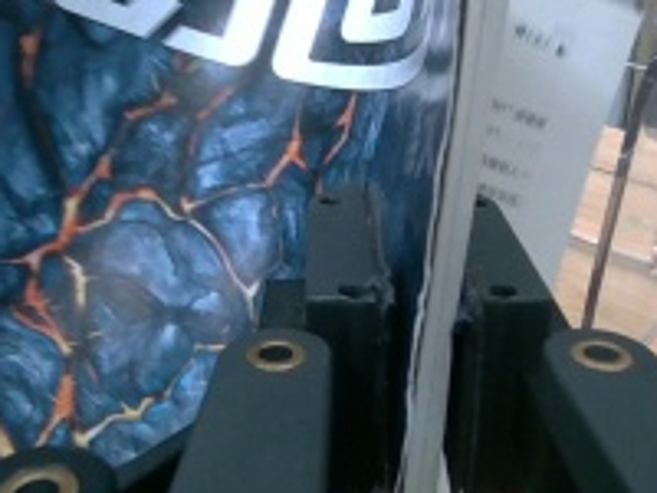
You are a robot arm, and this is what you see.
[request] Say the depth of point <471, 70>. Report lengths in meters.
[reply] 0.065 meters
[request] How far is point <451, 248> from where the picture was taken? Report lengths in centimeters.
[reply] 7.1 centimeters
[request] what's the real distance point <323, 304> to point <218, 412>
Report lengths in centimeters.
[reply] 1.8 centimeters
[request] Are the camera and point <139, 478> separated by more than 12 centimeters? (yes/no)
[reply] no
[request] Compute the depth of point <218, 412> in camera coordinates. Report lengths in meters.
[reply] 0.061 meters
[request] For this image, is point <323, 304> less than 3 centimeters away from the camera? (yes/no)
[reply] no
